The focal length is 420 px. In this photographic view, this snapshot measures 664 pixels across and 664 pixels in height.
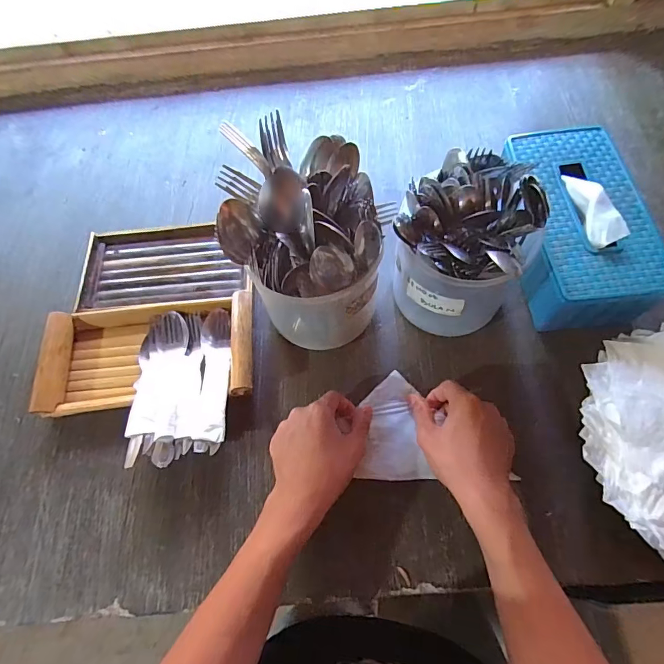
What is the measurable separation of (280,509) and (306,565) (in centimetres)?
8.2

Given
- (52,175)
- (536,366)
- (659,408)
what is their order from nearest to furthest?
(659,408) < (536,366) < (52,175)

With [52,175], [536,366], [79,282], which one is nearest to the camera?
[536,366]

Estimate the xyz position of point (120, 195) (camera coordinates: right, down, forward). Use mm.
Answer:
(-314, -203, 632)

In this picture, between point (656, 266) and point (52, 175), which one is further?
point (52, 175)

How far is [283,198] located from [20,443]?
419 millimetres

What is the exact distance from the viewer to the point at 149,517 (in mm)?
450

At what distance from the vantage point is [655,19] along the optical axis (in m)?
0.731

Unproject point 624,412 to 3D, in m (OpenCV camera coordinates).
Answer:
(0.289, 0.079, 0.419)

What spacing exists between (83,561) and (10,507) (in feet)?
0.364

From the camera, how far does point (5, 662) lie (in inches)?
48.58

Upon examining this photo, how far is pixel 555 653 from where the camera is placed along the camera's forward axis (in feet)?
1.034

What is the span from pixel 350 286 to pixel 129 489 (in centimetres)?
32.6

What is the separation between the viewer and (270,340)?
523mm

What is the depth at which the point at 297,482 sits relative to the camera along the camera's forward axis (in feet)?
1.257

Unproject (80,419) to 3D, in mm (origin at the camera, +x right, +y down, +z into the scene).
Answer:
(-296, 103, 500)

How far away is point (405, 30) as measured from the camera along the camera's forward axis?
2.363 ft

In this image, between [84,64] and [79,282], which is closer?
[79,282]

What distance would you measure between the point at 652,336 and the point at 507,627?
320 millimetres

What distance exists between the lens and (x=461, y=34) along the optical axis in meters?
0.723

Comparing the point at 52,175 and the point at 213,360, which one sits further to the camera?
the point at 52,175

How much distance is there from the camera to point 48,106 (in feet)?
2.443

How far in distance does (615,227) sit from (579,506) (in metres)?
0.291
